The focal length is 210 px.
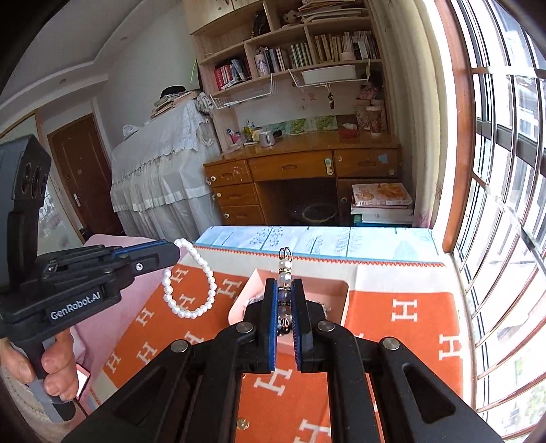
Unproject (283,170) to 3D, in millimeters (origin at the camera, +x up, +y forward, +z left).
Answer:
(285, 1151, -60)

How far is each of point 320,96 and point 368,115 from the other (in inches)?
18.40

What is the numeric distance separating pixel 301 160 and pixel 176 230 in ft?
3.972

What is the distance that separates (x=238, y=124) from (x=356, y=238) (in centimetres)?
150.2

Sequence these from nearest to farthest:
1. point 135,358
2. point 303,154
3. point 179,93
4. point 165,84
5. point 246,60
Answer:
point 135,358, point 303,154, point 246,60, point 179,93, point 165,84

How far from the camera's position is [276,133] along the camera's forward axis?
1.516m

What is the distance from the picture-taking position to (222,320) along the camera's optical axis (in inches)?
13.98

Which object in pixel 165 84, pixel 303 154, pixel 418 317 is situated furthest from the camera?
pixel 165 84

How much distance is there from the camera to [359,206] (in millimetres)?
803

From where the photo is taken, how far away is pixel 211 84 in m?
1.274

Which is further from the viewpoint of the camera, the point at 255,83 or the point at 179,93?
the point at 179,93

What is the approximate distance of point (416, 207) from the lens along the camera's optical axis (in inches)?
24.35

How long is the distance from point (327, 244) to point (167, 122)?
1.559 metres

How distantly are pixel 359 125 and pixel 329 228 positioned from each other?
105.2cm

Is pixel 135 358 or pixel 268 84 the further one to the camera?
pixel 268 84

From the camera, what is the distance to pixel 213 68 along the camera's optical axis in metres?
1.258

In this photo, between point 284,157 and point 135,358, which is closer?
point 135,358

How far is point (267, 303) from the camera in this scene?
0.275ft

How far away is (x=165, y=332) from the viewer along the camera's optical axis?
13.78 inches

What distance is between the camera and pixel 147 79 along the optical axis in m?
1.549

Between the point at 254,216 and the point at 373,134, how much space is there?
0.924m

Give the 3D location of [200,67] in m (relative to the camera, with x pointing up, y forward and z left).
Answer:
(1.127, 1.153, 0.535)

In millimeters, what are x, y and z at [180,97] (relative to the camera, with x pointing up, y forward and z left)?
(962, 1297, 712)
